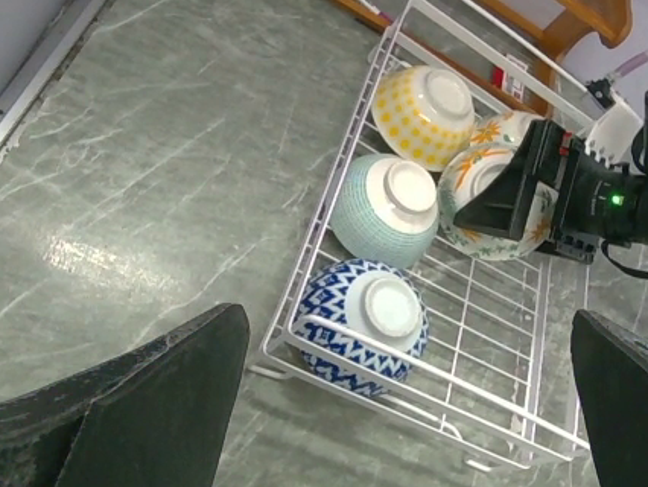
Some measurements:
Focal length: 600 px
forward distance from fingertips along the approach axis to the rack at (476, 391) - 16.4 centimetres
forward distance from fingertips along the approach axis to the leaf-patterned bowl at (472, 171) - 34.9 centimetres
forward distance from fingertips along the approach axis to the blue bowl at (385, 213) - 27.0 centimetres
